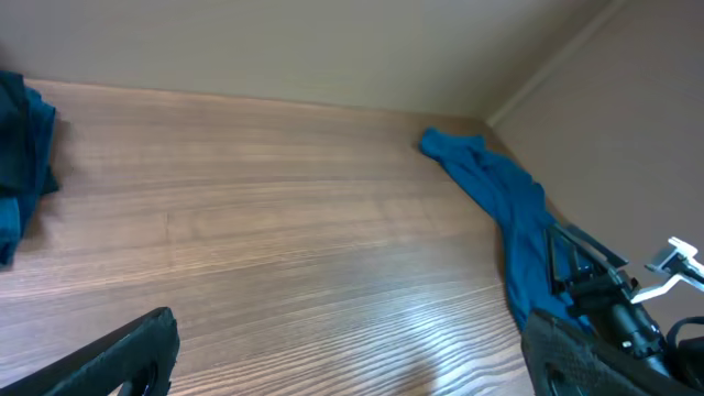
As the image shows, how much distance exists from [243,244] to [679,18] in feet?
3.306

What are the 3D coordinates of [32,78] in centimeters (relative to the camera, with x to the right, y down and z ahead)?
(-50.1, -18.9, 55.3)

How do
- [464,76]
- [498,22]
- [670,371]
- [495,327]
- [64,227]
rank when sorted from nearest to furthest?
[670,371]
[64,227]
[495,327]
[498,22]
[464,76]

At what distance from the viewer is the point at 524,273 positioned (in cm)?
72.7

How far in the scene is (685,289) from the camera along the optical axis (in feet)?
2.512

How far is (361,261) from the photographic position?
58.7 centimetres

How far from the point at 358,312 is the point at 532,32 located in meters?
0.805

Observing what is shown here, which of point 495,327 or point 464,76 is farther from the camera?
point 464,76

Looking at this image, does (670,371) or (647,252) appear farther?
(647,252)

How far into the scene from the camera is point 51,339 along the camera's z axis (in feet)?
1.194

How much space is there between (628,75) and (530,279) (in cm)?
55.9

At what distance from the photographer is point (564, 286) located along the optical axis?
384 mm

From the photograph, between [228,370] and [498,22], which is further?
[498,22]

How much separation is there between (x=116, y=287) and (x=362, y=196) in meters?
0.416

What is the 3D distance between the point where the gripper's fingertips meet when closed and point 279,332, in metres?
0.402

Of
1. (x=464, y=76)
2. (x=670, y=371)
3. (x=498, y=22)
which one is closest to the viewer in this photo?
(x=670, y=371)

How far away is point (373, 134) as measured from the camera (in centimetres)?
83.1

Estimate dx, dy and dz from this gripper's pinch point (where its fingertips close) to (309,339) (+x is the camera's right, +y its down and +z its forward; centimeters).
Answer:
(-5.6, 15.2, 37.6)

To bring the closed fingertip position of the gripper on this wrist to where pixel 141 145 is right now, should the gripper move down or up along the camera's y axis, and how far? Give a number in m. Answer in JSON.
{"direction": "up", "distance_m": 0.118}

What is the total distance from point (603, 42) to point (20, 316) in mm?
1219

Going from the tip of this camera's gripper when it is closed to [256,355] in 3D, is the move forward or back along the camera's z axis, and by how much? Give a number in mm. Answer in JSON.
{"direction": "forward", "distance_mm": 337}

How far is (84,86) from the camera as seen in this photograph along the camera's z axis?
58.3 cm

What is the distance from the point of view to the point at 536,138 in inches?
40.98

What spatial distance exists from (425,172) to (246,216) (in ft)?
1.423

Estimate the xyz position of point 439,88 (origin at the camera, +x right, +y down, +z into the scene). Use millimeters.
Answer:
(227, -290, 934)

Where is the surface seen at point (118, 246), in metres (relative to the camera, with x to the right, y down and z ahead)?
(-0.296, 0.060, 0.448)

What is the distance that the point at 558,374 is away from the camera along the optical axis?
8.1cm
